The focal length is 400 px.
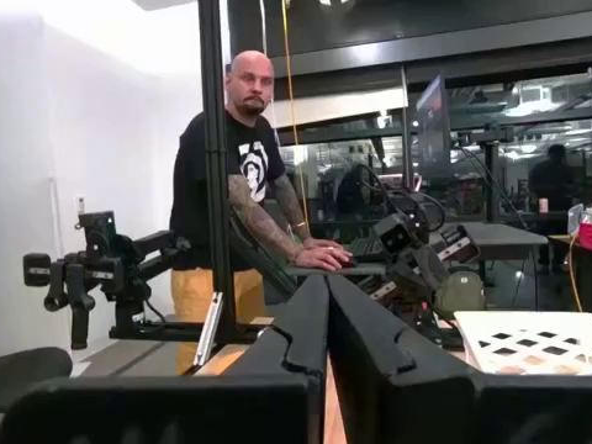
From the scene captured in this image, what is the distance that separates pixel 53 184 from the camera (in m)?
2.505

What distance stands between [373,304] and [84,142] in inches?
119.72

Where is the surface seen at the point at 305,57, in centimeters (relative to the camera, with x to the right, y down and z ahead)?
(7.4, -132.7, 325.0)

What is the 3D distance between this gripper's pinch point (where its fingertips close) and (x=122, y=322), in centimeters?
89.1

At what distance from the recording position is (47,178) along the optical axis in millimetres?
2510

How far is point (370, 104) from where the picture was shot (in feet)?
10.768

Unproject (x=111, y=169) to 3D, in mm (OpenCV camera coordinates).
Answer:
(-1328, -377, 2875)

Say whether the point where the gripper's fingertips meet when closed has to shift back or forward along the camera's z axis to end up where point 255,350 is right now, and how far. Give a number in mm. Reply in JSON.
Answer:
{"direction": "back", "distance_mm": 43}

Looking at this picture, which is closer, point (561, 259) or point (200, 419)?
point (200, 419)

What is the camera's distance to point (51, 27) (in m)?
2.537

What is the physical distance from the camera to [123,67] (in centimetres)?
301.7

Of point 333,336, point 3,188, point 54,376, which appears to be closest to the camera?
point 333,336

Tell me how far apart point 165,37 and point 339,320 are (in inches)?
146.26

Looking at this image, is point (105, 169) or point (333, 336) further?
point (105, 169)

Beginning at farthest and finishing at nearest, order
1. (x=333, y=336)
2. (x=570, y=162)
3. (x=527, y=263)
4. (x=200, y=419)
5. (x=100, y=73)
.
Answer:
(x=570, y=162) > (x=100, y=73) > (x=527, y=263) > (x=333, y=336) > (x=200, y=419)

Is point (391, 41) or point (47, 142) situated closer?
point (47, 142)

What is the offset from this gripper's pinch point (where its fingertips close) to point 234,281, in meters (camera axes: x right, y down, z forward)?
(-0.141, 0.111, 0.763)

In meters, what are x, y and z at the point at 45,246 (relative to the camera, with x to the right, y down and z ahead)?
(-1.611, 0.155, 2.545)

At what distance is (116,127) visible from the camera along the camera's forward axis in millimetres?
2938

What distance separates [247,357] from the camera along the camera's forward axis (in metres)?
0.064

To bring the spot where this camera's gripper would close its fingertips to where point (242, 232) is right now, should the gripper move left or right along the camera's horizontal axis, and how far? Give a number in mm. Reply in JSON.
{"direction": "left", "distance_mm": 119}

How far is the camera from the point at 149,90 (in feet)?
10.574

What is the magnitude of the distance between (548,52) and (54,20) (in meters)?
3.519

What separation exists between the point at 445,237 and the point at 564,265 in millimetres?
2095

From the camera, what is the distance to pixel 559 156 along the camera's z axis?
3207 mm

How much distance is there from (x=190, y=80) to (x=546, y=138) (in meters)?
2.901

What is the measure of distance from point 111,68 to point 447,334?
3.026 metres
